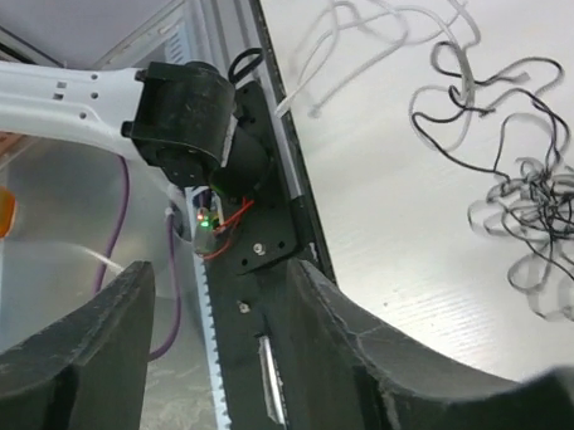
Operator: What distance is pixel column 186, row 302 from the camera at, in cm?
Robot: Approximately 52.0 centimeters.
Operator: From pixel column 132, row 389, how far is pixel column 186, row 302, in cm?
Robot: 42.7 centimeters
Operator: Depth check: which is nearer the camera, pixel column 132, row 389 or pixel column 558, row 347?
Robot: It looks like pixel column 132, row 389 is nearer.
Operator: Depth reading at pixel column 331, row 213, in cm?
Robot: 47.0 centimeters from the camera.
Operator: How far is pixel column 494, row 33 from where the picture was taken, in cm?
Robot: About 44.3 centimeters.
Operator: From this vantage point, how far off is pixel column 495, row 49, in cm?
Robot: The depth is 43.8 centimeters.
